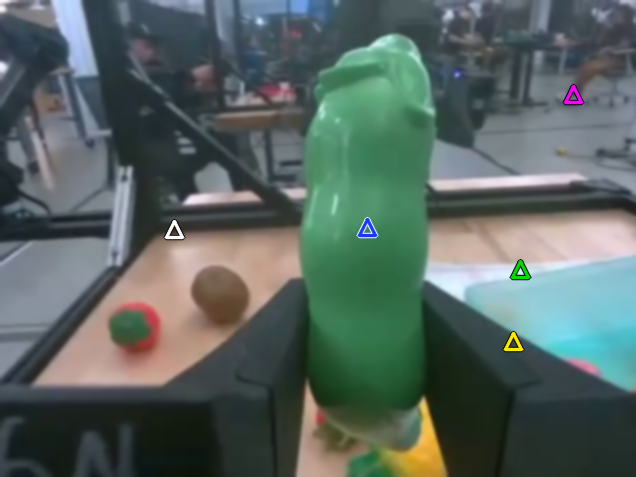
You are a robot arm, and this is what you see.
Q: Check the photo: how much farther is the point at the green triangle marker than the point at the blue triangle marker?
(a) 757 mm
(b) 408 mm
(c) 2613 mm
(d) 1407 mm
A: b
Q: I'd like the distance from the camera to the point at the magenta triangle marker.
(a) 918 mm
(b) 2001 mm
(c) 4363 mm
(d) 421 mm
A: c
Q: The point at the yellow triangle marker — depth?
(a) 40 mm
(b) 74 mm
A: b
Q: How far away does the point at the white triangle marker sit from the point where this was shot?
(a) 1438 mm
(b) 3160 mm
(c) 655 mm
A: c
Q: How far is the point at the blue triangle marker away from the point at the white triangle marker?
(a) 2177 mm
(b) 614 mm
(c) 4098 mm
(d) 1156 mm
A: b
